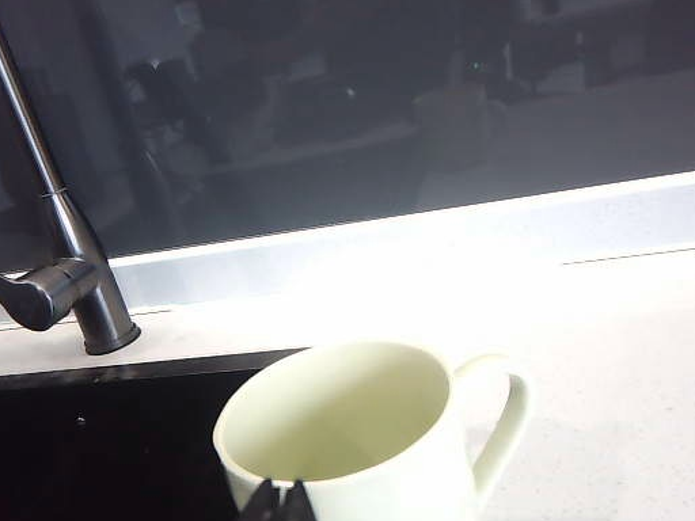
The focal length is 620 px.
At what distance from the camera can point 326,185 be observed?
0.536 metres

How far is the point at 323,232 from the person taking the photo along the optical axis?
0.534m

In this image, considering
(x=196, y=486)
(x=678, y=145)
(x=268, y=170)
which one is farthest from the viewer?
(x=268, y=170)

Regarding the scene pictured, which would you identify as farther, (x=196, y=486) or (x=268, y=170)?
(x=268, y=170)

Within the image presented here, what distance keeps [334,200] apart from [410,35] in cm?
14.7

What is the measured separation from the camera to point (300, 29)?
19.40 inches

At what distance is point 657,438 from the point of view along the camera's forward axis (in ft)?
0.980

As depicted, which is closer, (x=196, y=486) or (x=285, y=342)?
(x=196, y=486)

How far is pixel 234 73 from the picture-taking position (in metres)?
0.516

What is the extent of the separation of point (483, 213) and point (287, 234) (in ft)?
0.567

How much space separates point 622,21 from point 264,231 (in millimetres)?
331

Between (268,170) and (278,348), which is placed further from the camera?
(268,170)

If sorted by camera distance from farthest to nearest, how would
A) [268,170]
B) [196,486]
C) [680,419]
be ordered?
1. [268,170]
2. [196,486]
3. [680,419]

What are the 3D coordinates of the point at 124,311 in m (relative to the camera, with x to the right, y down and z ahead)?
(-0.200, 0.046, 0.553)

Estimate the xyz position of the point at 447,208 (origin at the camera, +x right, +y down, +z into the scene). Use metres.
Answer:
(0.084, -0.044, 0.520)

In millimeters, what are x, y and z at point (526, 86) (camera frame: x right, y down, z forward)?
(136, -133, 475)

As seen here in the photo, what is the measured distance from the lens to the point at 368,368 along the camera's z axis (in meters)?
0.258

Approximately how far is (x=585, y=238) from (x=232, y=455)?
35.9 centimetres

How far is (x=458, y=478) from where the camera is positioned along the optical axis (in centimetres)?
21.2

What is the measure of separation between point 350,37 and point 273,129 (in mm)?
100

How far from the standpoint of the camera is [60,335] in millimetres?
601

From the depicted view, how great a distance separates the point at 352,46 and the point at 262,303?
235mm

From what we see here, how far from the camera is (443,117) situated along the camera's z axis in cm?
49.5
